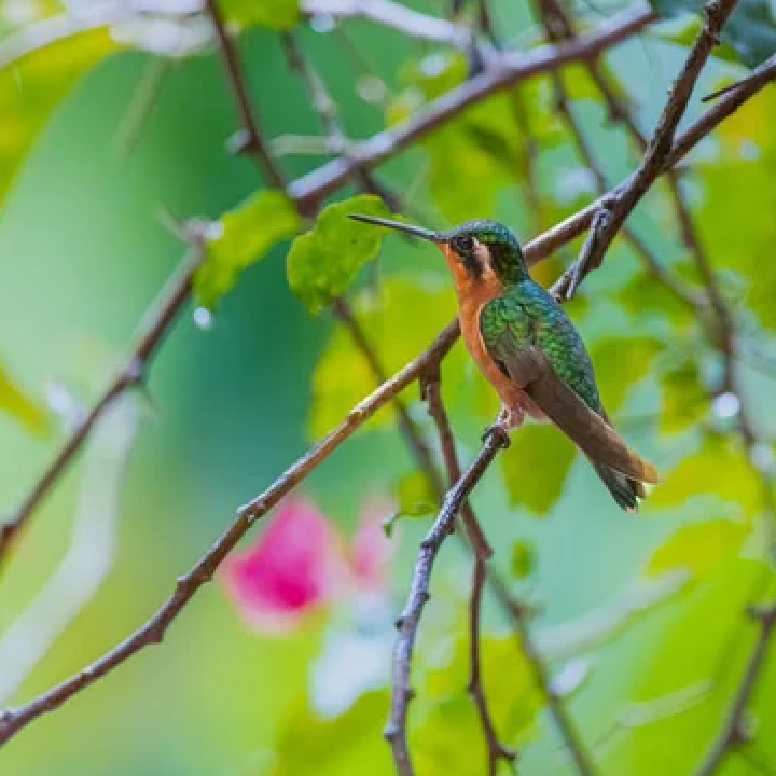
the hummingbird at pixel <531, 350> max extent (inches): 4
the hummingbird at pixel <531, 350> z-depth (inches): 20
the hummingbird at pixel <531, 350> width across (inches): 1
